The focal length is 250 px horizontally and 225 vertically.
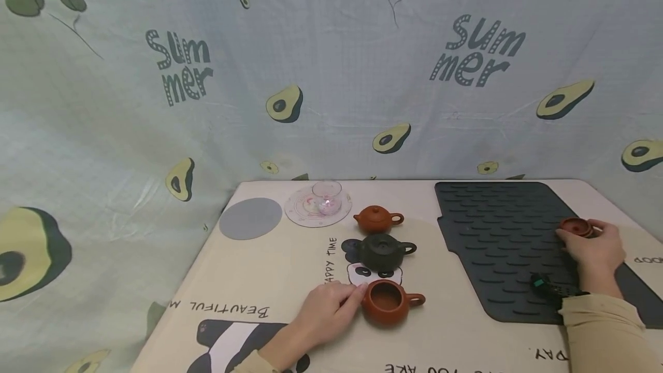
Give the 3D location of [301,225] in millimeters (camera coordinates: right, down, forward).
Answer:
(-80, 105, 605)

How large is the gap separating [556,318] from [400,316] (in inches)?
10.29

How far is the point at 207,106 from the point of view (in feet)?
1.771

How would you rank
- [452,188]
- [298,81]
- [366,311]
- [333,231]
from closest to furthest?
[366,311]
[298,81]
[333,231]
[452,188]

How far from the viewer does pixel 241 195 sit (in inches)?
27.74

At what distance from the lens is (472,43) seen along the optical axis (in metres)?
0.485

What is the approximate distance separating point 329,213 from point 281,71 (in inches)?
14.72

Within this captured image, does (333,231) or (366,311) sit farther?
(333,231)

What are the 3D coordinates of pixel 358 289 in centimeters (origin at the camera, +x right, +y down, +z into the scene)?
(4.1, 19.0, 41.2)

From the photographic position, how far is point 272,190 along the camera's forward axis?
0.717 metres

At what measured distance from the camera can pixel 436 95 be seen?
552mm

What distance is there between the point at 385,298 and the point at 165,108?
1.763 ft

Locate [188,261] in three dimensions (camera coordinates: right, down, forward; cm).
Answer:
(-30.7, 17.4, 52.3)

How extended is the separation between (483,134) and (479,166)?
0.361 ft

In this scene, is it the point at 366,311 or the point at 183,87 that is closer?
the point at 366,311

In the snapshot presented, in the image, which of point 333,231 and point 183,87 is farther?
point 333,231

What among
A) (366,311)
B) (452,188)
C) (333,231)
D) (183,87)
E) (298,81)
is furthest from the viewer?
(452,188)

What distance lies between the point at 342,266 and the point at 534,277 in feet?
1.154

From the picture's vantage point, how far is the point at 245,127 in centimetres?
63.0

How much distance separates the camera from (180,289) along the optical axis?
48.3 cm

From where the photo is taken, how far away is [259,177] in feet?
2.454

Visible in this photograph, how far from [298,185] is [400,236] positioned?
334mm

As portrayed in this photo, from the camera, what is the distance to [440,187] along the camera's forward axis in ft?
2.300
